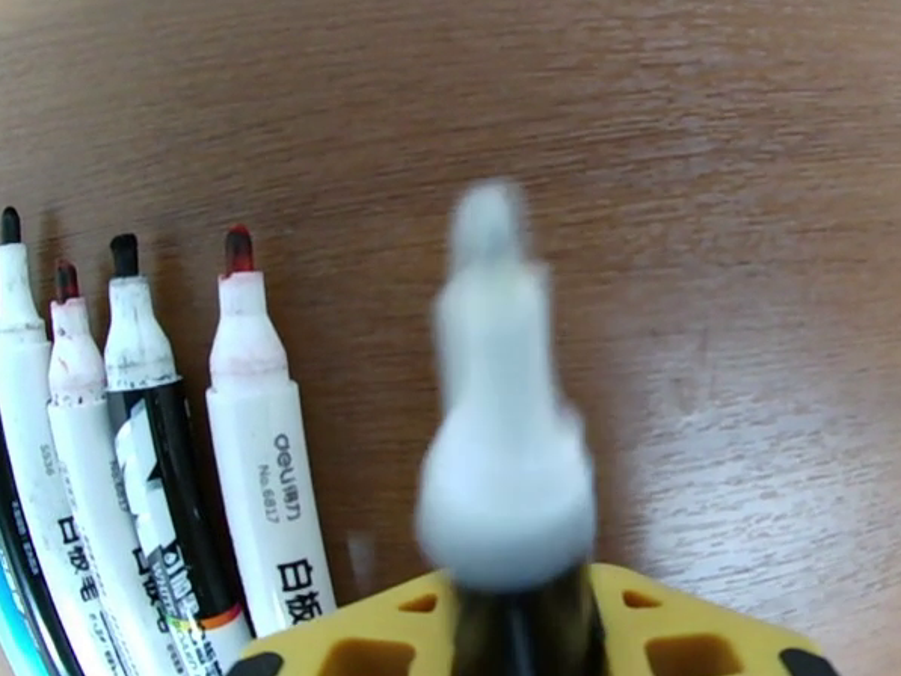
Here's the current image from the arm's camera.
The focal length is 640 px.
Question: If someone looks at this photo as it is, which side, left or right, should they search for the white pen at 83,433?
Answer: left

Question: If the camera swivels sideways, in which direction, right or left, is the white pen at 83,433 lost before it is ever centred?
Answer: right

